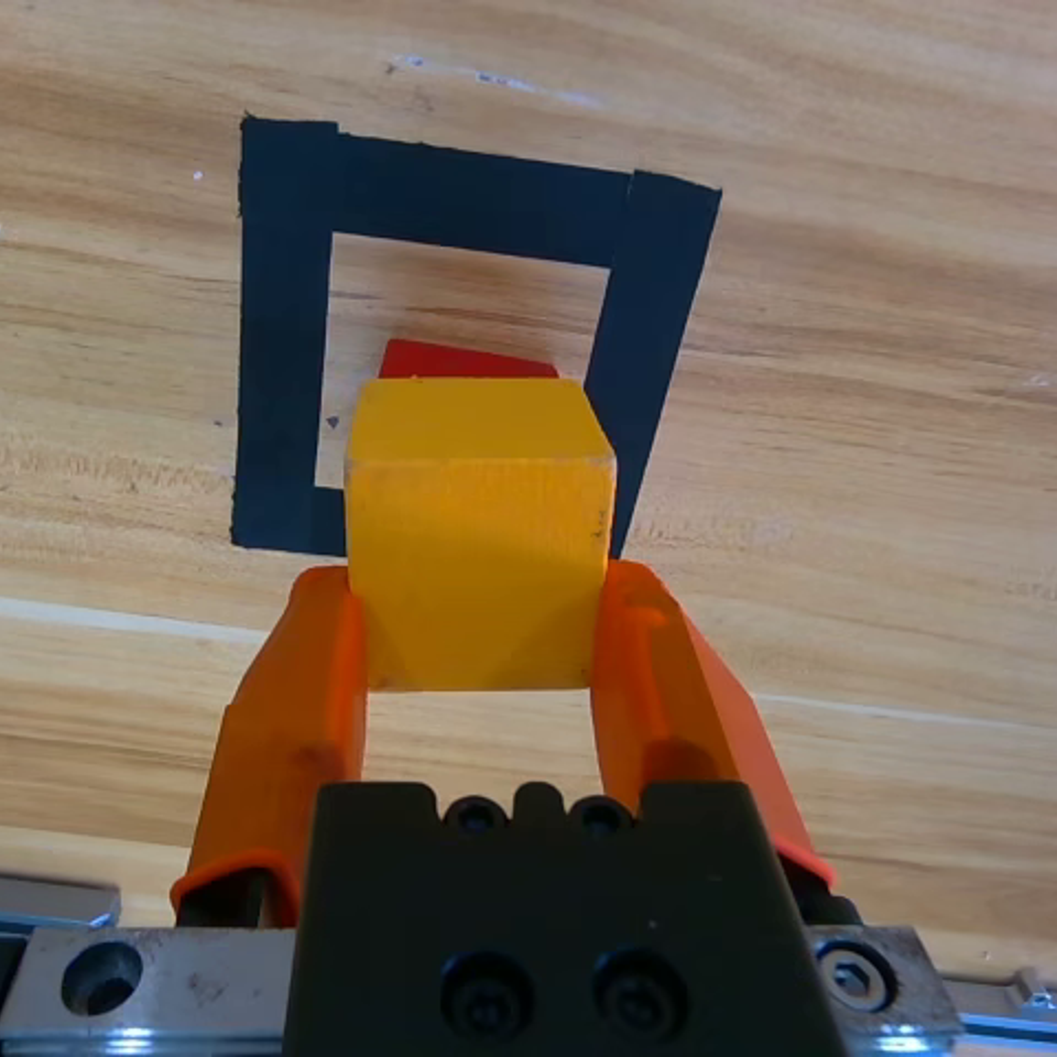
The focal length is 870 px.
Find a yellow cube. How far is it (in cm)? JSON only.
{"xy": [481, 478], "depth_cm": 12.6}
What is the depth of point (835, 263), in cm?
19.0
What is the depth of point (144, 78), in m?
0.18
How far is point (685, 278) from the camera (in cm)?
19.2
